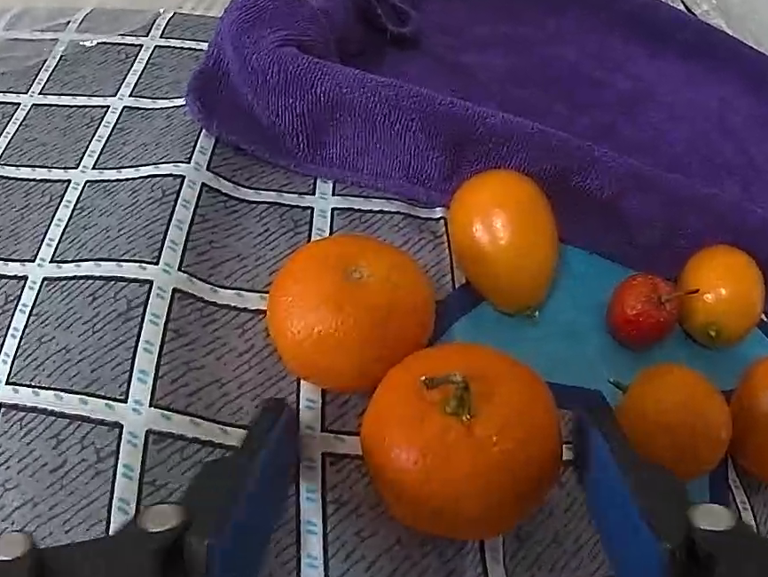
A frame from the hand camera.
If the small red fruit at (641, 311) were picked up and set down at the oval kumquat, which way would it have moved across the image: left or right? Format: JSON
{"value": "left"}
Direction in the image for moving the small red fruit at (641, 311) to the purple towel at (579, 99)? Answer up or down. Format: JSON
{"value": "up"}
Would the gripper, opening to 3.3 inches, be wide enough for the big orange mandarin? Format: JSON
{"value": true}
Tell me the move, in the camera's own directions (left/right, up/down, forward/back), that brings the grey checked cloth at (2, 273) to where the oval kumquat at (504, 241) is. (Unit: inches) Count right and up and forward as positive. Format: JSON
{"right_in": 5.7, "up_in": 0.4, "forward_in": 1.0}
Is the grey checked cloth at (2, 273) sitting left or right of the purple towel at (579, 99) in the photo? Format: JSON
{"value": "left"}
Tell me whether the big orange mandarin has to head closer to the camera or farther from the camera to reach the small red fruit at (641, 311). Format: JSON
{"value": "farther"}
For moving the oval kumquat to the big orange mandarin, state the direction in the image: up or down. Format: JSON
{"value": "down"}
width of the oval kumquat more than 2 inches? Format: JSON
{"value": false}
